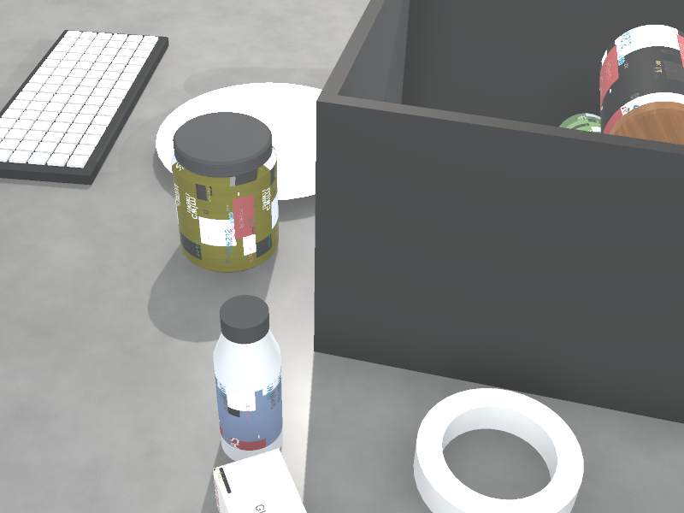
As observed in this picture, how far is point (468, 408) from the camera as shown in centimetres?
60.0

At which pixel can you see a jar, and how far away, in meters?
(226, 191), 0.679 meters

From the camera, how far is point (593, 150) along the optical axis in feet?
1.67

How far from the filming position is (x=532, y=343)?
612 mm

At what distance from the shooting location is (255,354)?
1.737 feet

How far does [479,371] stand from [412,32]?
334mm

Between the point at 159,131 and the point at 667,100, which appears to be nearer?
the point at 667,100

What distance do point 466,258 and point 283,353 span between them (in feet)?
0.57

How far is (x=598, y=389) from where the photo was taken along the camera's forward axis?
0.62 m

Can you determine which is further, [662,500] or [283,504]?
[662,500]

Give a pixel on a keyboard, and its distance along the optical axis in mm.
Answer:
[75, 105], 915 mm

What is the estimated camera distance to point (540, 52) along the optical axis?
78.2 cm

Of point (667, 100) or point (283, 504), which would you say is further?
point (667, 100)

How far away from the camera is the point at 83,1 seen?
3.805 ft

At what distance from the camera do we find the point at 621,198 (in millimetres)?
523

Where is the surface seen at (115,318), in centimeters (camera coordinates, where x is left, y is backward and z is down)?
(18.1, -69.3, 5.0)

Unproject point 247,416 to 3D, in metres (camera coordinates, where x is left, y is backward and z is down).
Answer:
(0.061, -0.556, 0.103)

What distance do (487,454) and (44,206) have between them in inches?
18.45

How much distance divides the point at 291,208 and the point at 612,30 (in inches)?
12.89
